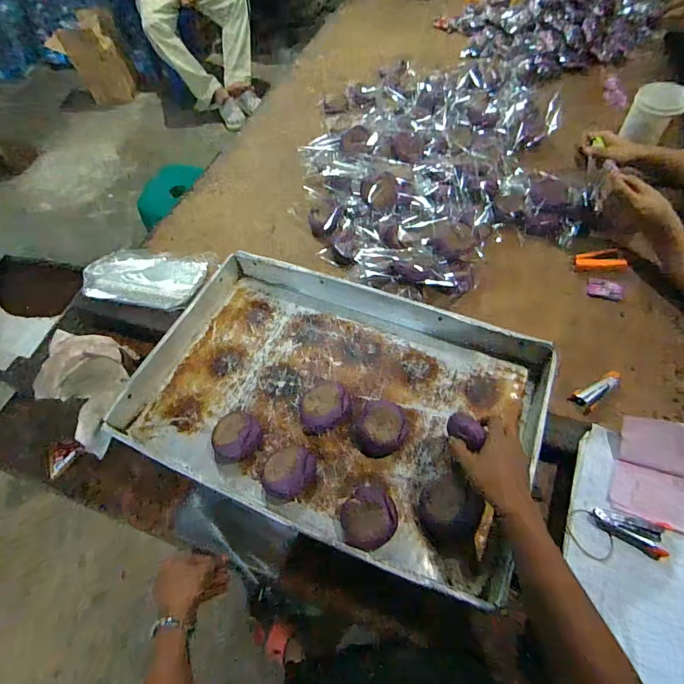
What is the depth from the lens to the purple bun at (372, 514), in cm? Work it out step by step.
Edge pixels: (368, 484), (368, 552)
Actual size across the line of sight ≈ 9.6 cm
Apparent size = 552 − 484 = 68 px
Focal length ≈ 420 px
Depth = focal length × actual size / apparent size = 420 × 9.6 / 68 = 59.3 cm
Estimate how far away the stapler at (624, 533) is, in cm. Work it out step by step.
Edge pixels: (589, 511), (669, 554)
Actual size across the line of sight ≈ 12.5 cm
Apparent size = √((669 − 589)² + (554 − 511)²) = 91 px
Depth = focal length × actual size / apparent size = 420 × 12.5 / 91 = 57.7 cm
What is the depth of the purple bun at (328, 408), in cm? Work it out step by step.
Edge pixels: (324, 381), (324, 432)
Actual size across the line of sight ≈ 8.5 cm
Apparent size = 432 − 381 = 51 px
Depth = focal length × actual size / apparent size = 420 × 8.5 / 51 = 70.0 cm
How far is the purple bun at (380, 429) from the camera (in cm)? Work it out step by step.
Edge pixels: (380, 399), (380, 458)
Actual size across the line of sight ≈ 9.4 cm
Apparent size = 458 − 399 = 59 px
Depth = focal length × actual size / apparent size = 420 × 9.4 / 59 = 66.9 cm
